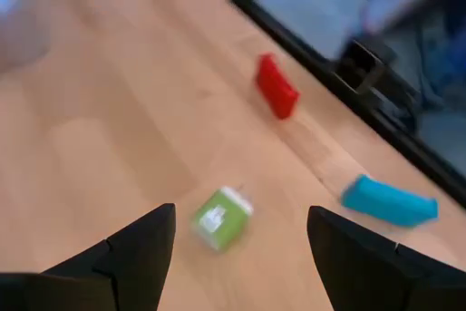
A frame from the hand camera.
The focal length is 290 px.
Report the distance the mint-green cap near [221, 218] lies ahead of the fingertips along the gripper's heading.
Roughly 9.3 centimeters ahead of the tips.
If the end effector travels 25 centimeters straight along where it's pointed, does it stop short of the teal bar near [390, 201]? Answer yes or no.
no
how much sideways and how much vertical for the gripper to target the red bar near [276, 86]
It needs 5.3 centimeters to the right and 3.0 centimeters up.
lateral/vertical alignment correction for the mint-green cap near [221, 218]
Move the gripper 0.4 centimeters to the left and 5.4 centimeters down.
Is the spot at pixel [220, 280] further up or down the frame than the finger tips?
In the frame, the spot at pixel [220, 280] appears further down.
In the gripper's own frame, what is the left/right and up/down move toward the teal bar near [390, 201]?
The in-plane displacement from the gripper axis to the teal bar near [390, 201] amounts to 12.9 centimeters to the right and 4.9 centimeters down.
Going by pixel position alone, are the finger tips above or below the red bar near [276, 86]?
In the 2D image, the finger tips are below the red bar near [276, 86].
